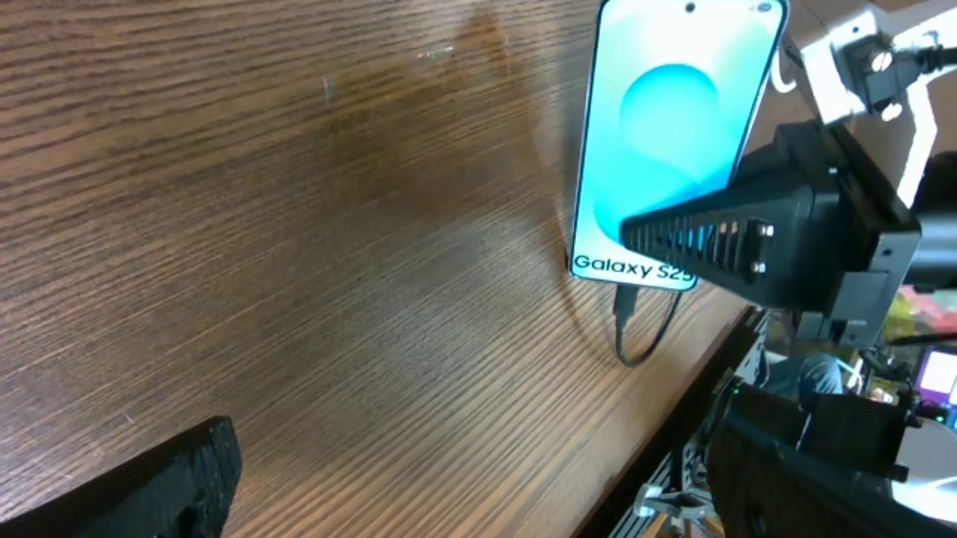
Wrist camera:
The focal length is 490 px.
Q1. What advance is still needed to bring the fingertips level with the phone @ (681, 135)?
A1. About 145 millimetres.

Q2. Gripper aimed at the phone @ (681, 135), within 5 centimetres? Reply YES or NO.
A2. NO.

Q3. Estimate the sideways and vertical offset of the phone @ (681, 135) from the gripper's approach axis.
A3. Right 88 millimetres / up 33 millimetres.

